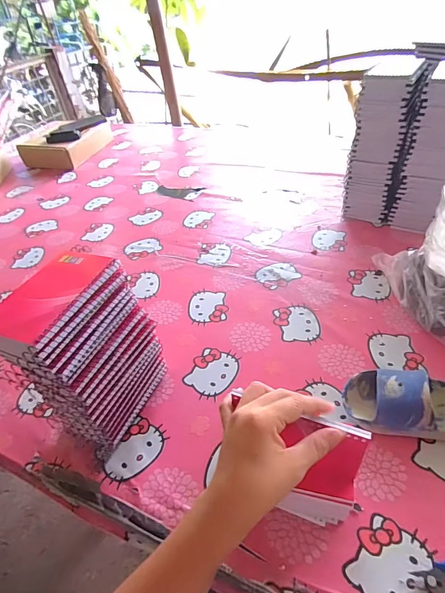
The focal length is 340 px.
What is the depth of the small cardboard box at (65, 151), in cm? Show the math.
Opposite edges: (19, 156), (113, 138)
True size ≈ 33.7 cm
Size in pixels = √((113 − 19)² + (156 − 138)²) = 96 px
Distance from the camera = focal length × true size / size in pixels = 340 × 33.7 / 96 = 119.4 cm
